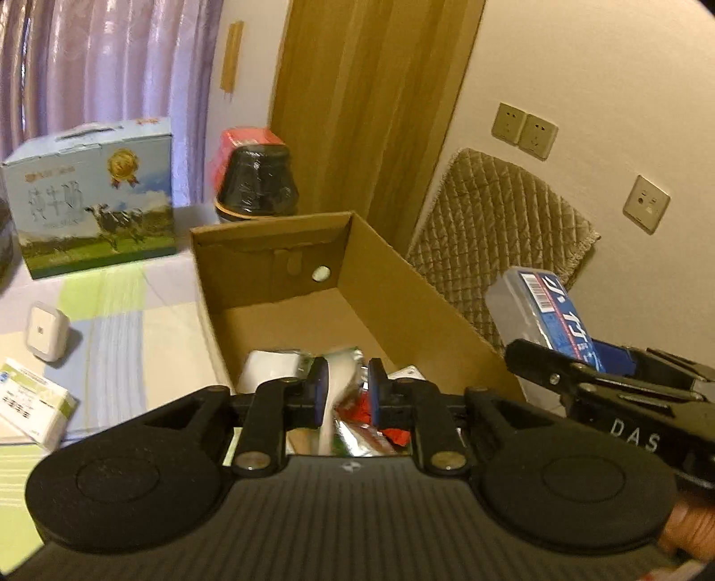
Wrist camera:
The blue milk carton @ (94,197) is how far from the camera? I need it in inches. Digits only.
Answer: 13.6
depth from camera for the black jar @ (257,183)
I need it in inches. Digits only.
Answer: 17.0
Does point (256,333) appear closer to the camera than point (360,119) in this picture? Yes or no?
Answer: yes
What is the direct line distance between the quilted chair @ (492,233) and the blue milk carton @ (94,197)? I need it in inches. Digits only.
Answer: 30.1
So how far away from us is the open cardboard box @ (402,286) in this picture? I need it in inches. Digits only.
Answer: 14.5
is the quilted chair @ (492,233) further away than 20 in from cam
Yes or no?
Answer: yes
Quick one: depth of point (349,266)? I need it in inches. Digits only.
Answer: 18.0
